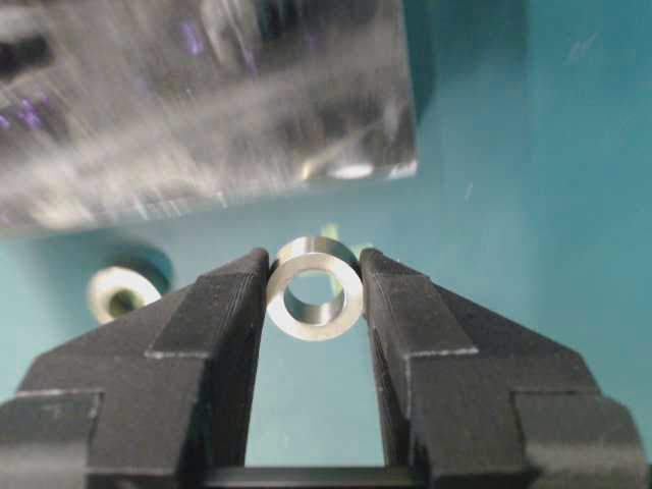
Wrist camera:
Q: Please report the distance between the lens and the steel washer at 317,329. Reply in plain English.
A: 16.4 cm, roughly.
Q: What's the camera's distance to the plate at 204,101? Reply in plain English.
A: It's 18.6 cm away.
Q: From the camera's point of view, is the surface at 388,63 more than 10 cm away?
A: yep
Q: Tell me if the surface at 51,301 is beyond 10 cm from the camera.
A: yep
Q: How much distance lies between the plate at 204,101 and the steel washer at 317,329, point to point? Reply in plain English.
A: Best guess: 7.3 cm.
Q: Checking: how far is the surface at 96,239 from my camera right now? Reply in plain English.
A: The depth is 23.1 cm.
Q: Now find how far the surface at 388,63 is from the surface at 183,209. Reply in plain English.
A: 8.7 cm or so.
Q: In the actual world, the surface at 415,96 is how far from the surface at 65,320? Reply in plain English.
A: Straight line: 14.9 cm.
